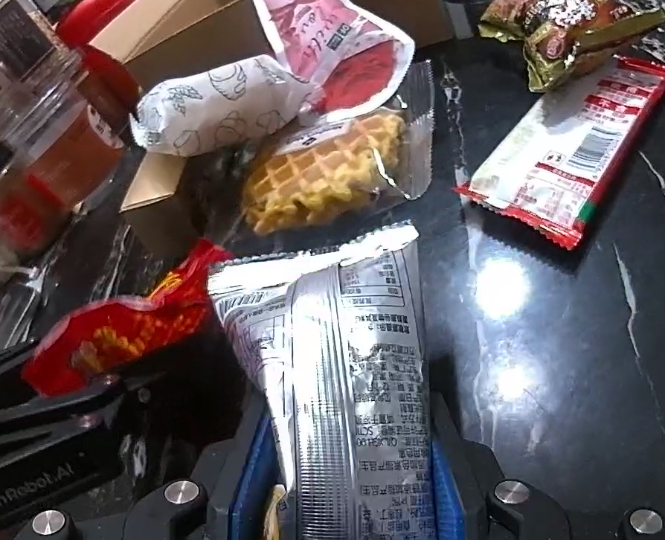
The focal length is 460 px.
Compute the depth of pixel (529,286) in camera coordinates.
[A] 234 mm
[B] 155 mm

B

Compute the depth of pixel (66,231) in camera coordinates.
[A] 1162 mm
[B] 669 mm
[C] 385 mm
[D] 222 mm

C

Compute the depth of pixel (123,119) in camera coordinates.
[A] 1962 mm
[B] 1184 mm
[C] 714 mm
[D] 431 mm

D

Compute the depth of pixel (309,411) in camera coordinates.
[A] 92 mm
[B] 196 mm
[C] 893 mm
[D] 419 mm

A

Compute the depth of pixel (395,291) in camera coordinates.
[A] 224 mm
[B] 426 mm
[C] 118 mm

C

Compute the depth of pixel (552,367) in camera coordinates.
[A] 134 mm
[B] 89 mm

A

